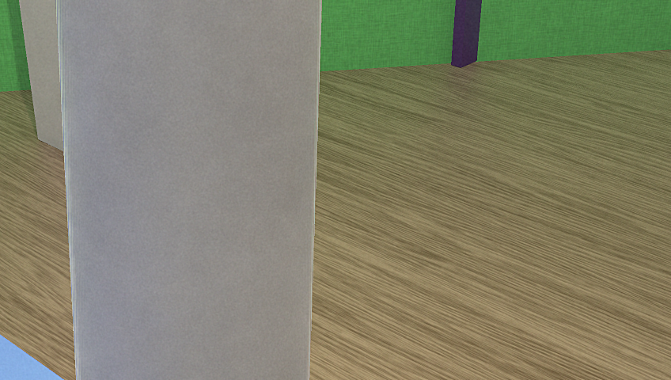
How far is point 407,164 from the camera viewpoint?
9.488 feet

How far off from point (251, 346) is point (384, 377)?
1.737 meters

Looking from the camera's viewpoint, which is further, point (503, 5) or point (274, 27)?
point (503, 5)

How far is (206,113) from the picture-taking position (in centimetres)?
27.0

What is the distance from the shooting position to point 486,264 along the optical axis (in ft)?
7.855

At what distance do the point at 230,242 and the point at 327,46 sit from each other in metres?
3.298

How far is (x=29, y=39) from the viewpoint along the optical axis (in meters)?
2.841

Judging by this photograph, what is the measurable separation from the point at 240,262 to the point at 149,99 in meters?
0.055

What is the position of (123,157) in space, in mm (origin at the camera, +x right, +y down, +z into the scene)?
(-60, -9, 276)

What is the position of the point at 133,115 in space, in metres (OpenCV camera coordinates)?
(-0.056, -0.021, 0.271)

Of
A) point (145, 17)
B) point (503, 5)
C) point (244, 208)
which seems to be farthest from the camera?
point (503, 5)

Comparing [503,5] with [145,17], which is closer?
[145,17]

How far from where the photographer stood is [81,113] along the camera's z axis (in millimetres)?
281

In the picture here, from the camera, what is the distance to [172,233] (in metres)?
0.280

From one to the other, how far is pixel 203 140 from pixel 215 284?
0.145 ft

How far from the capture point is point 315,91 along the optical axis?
29.8 centimetres

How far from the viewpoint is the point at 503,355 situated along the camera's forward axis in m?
2.069

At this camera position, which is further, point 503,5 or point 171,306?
point 503,5

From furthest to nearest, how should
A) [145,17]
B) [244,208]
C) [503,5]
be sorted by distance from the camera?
[503,5]
[244,208]
[145,17]

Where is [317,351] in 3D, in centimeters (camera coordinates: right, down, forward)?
(-3.8, 34.2, 207.2)

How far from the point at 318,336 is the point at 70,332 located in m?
0.536

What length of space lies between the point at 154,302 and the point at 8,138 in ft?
9.496

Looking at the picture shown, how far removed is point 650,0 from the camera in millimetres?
3734
